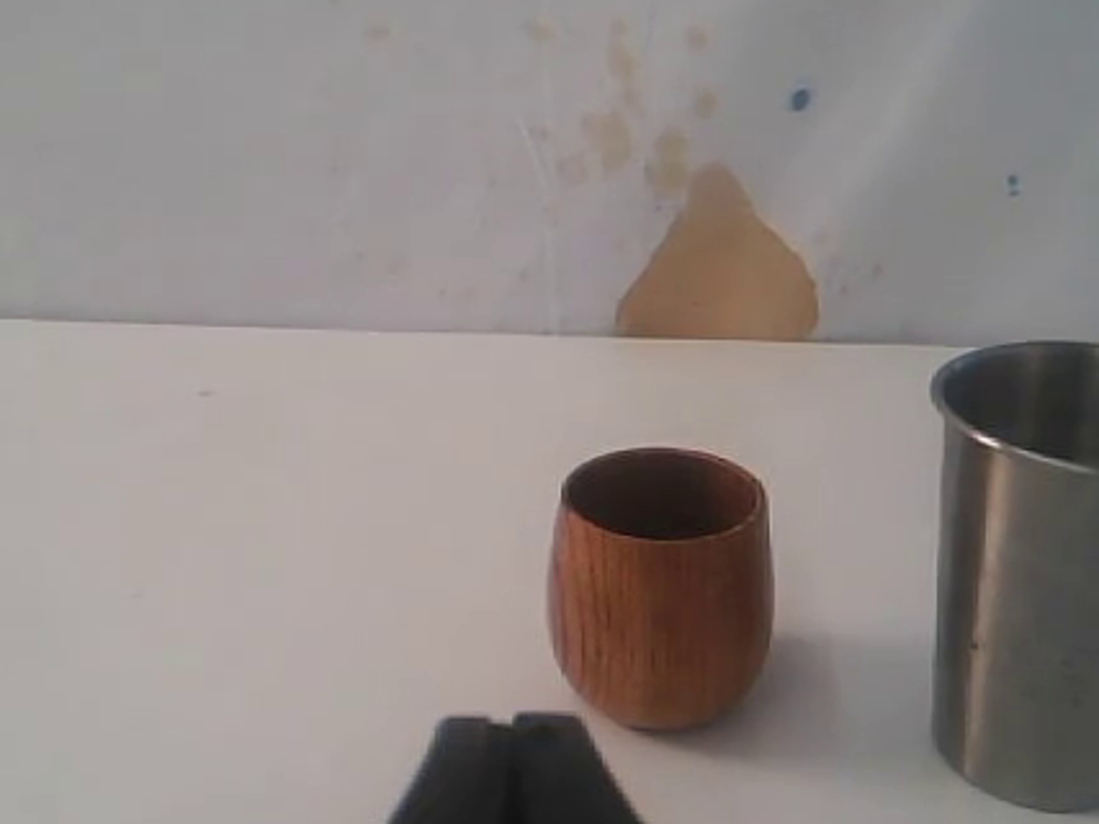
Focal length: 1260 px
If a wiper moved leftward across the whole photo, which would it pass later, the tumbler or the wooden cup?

the wooden cup

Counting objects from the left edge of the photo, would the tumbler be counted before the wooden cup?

no

